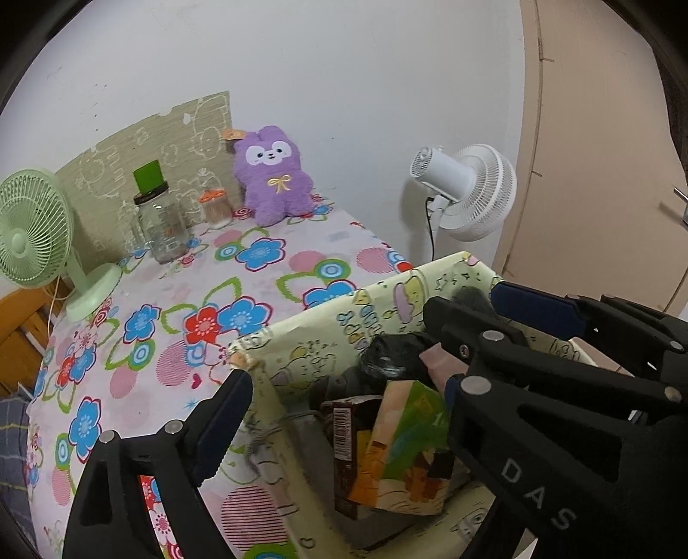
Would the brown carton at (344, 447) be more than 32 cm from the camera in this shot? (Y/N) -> N
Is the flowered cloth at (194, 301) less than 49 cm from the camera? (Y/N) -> Y
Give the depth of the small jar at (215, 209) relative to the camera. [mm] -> approx. 456 mm
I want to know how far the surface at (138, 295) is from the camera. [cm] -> approx. 34.6 cm
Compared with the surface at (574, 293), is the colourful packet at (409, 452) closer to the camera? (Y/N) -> Y
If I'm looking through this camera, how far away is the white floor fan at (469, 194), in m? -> approx. 0.585 m
